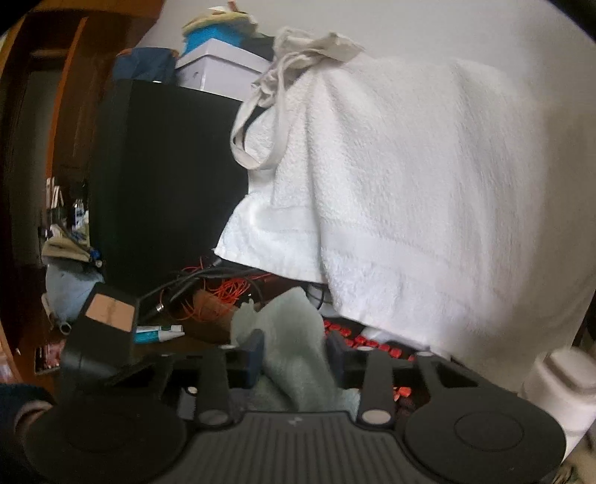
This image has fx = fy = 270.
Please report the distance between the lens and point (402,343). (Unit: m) about 0.390 m
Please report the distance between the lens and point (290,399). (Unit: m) about 0.117 m
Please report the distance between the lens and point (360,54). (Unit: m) about 0.320 m
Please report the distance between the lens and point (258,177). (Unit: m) about 0.475 m
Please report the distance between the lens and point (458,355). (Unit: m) about 0.342 m
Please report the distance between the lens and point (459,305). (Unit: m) about 0.336 m
